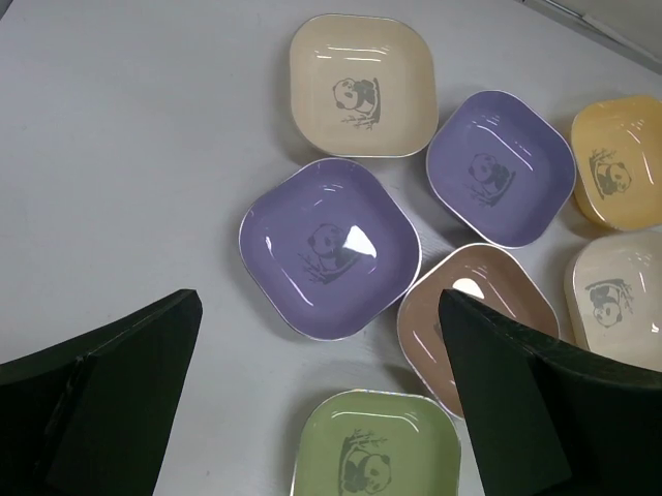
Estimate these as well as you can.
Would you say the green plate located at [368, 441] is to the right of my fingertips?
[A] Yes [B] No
[A]

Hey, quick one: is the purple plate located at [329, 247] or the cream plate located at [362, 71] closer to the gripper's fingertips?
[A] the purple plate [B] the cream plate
[A]

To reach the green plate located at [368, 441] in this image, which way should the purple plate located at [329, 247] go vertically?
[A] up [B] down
[B]

